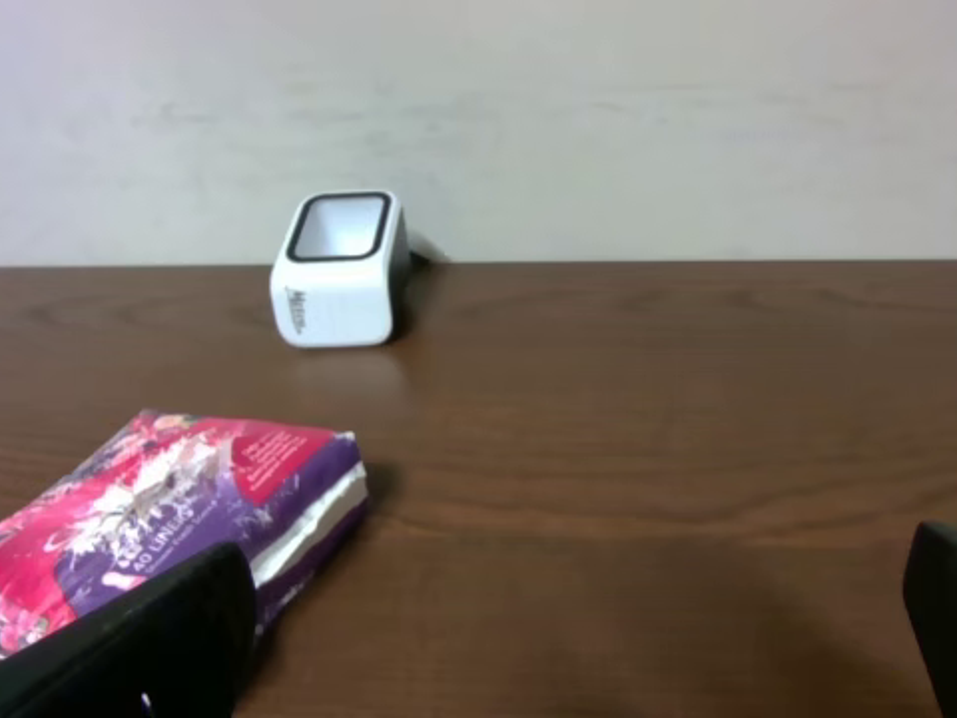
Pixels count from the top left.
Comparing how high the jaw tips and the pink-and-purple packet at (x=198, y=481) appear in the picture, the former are lower.
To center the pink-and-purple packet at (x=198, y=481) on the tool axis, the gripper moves 0.158 metres to the left and 0.092 metres down.
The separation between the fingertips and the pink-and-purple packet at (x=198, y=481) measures 0.239 metres.
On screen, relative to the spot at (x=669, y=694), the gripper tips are higher.
